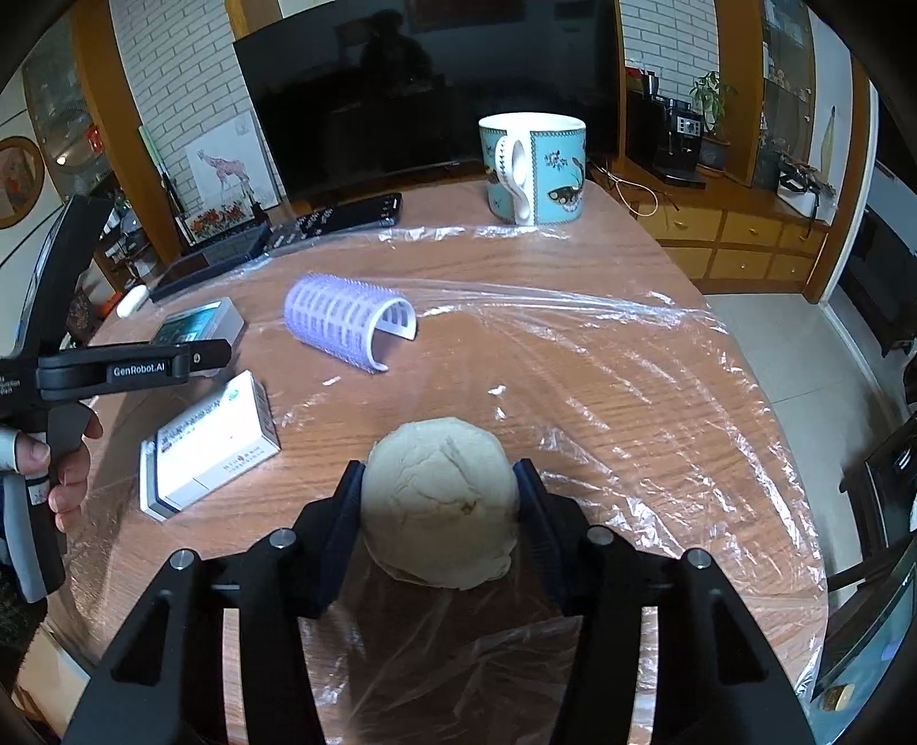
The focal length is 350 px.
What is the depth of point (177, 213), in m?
1.247
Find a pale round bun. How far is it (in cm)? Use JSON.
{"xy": [438, 504], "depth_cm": 9.9}
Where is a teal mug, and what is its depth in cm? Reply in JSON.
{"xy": [536, 167], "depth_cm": 21.1}
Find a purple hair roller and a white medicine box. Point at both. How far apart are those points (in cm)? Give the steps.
Purple hair roller: pixel (346, 321), depth ≈ 16.8 cm
White medicine box: pixel (210, 447), depth ≈ 15.0 cm
Gap in the image plane ≈ 9.5 cm
Depth gap = 16.8 - 15.0 = 1.8 cm
Total distance = √(gap in the image plane² + depth gap²) = √(9.5² + 1.8²) = 9.7 cm
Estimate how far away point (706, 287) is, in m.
1.261
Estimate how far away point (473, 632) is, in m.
0.102
